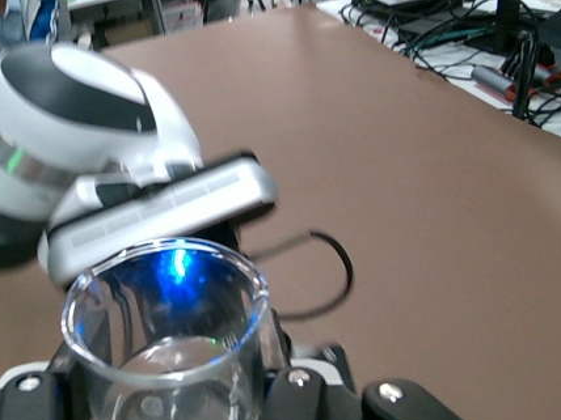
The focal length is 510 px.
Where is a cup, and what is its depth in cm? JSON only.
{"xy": [161, 321], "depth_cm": 15.9}
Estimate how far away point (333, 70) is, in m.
1.003
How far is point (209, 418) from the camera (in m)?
0.122
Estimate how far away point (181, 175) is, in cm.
30.4
